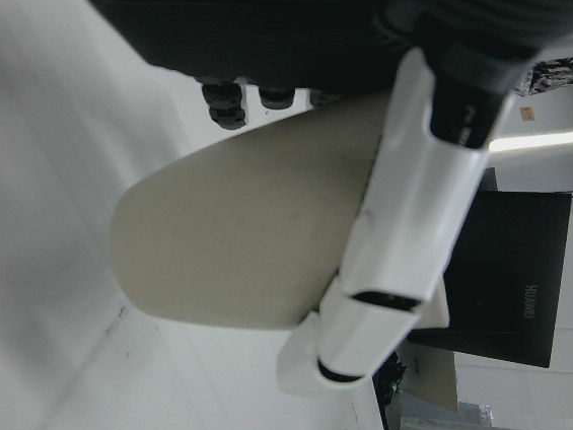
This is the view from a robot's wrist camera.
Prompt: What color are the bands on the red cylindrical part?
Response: The part is white; its bands are black.

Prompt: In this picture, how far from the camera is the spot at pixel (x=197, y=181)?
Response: About 0.132 metres.

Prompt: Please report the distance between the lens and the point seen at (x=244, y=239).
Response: Somewhere near 0.121 metres.

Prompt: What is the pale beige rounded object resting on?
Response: The pale beige rounded object is on a white surface.

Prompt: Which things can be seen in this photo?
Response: A beige rounded object, a white cylindrical part with black bands, a dark HUAWEI-branded item, a white surface

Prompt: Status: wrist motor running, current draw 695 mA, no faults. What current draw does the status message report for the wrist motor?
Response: The wrist motor's reported current draw is 695 mA.

